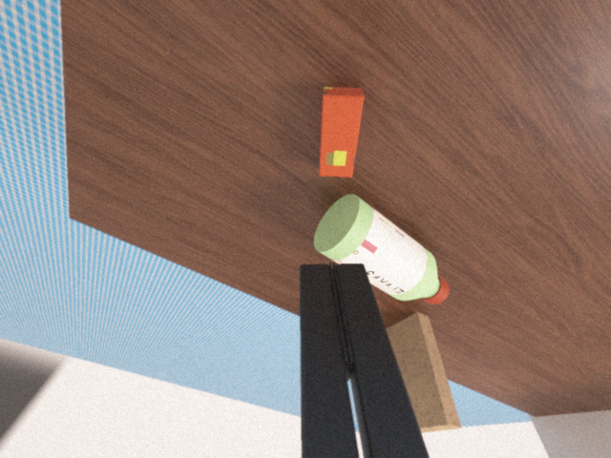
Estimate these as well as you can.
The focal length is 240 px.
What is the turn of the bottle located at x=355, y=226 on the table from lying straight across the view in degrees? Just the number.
38
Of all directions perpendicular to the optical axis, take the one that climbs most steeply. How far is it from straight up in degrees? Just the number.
47
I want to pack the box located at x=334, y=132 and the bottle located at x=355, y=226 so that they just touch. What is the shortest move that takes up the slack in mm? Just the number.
19
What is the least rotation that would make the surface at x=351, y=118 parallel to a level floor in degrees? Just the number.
0
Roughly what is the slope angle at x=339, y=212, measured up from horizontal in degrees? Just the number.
90
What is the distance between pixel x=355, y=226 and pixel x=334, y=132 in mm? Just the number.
67
